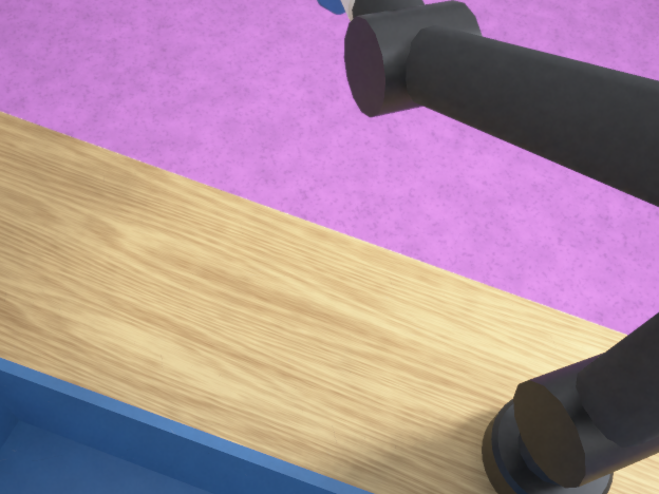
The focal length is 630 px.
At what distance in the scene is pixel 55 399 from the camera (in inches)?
16.41

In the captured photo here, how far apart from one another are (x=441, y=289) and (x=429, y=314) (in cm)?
3.2

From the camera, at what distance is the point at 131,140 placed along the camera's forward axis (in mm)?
1592

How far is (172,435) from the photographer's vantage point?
1.294 ft

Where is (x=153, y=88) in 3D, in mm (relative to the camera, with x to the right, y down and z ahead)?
(-485, -439, 1714)

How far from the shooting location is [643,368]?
1.123 ft

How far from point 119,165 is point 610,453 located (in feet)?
1.753

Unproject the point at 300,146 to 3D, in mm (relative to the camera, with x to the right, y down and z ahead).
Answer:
(-76, -264, 1636)

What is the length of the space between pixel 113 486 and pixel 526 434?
31.2cm

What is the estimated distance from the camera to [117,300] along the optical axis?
578 mm

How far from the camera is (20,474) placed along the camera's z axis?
0.478m

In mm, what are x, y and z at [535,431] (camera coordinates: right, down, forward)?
(143, 128, 440)

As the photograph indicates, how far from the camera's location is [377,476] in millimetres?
508

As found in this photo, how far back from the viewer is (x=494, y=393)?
0.560 meters

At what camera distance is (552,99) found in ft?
1.098
